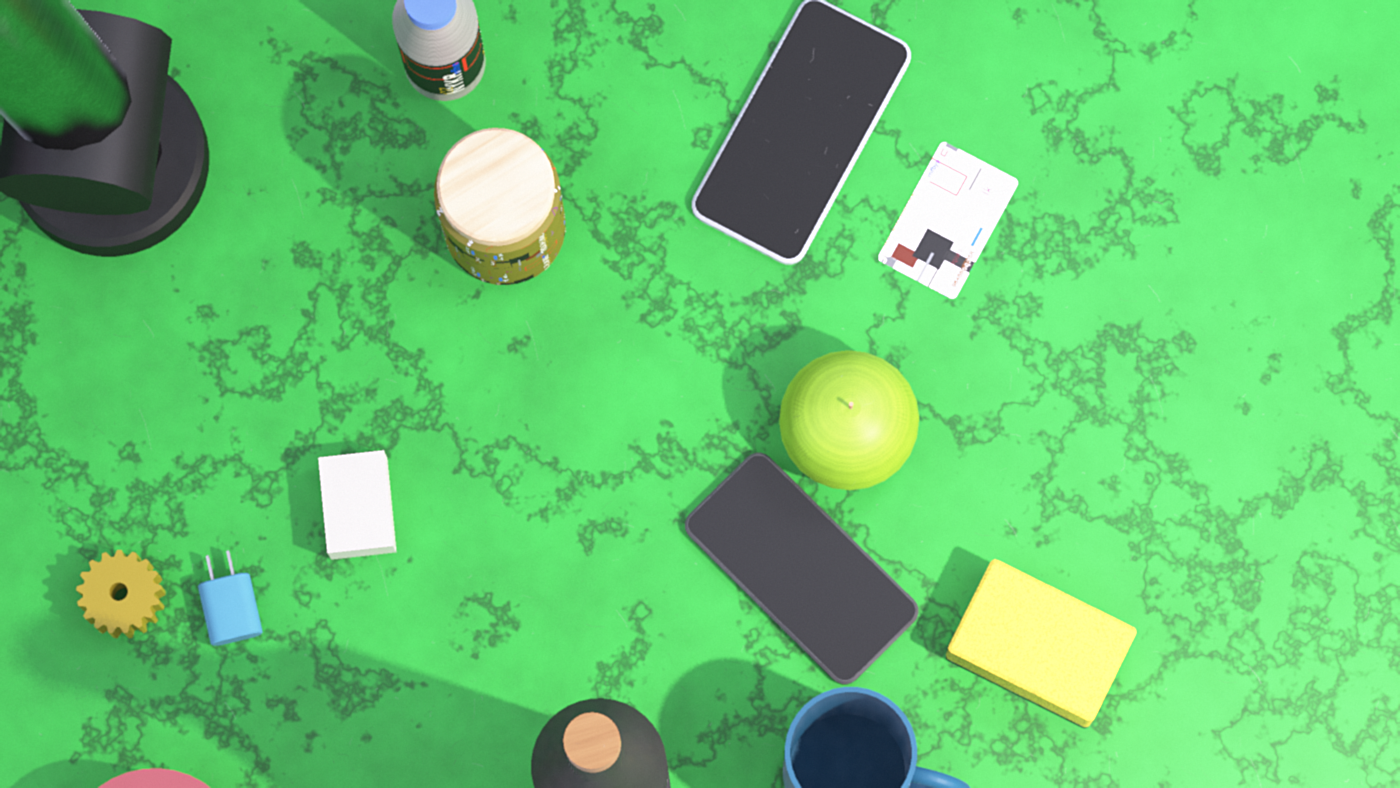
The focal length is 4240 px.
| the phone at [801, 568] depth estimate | 2.6m |
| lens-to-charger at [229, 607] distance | 2.6m |
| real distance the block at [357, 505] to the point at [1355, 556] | 0.6m |
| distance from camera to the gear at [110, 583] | 2.6m |
